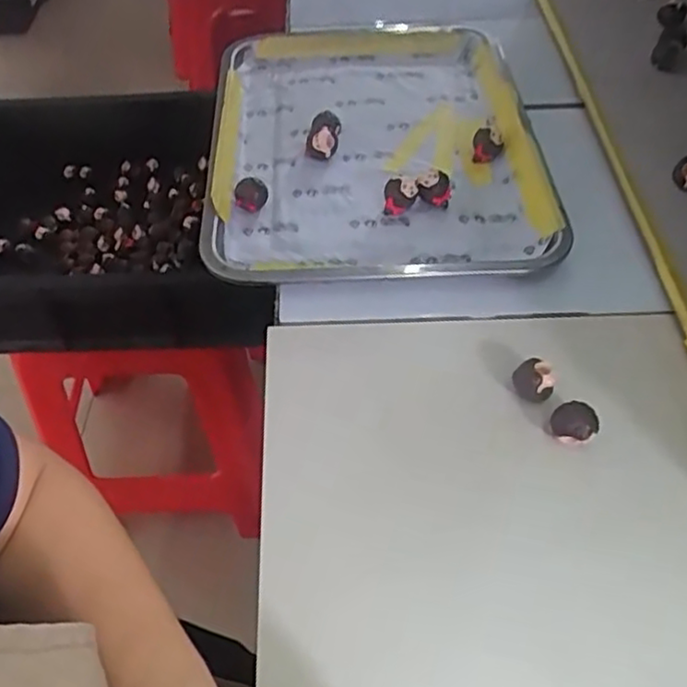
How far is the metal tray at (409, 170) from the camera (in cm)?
59.1
